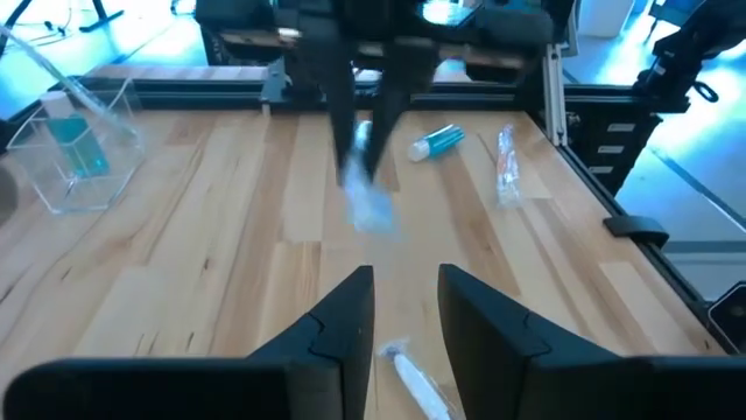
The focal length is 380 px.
Query: Should the end effector go left or right so it's aligned with the small blue bottle located at (436, 144)? Answer in a sentence.
Result: I'd say right.
Query: Range to the small blue bottle located at (436, 144)? Tell me briefly.
Result: Roughly 49 centimeters.
